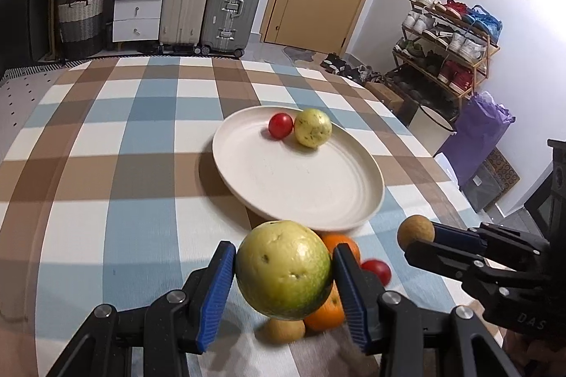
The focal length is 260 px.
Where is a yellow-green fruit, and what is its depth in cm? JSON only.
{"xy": [282, 259], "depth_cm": 10.2}
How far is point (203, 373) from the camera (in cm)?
12.7
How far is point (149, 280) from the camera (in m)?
0.162
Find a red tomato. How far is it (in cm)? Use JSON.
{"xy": [280, 125], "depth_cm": 30.6}
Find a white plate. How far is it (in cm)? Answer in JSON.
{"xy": [331, 186], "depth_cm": 28.8}
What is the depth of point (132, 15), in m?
1.189
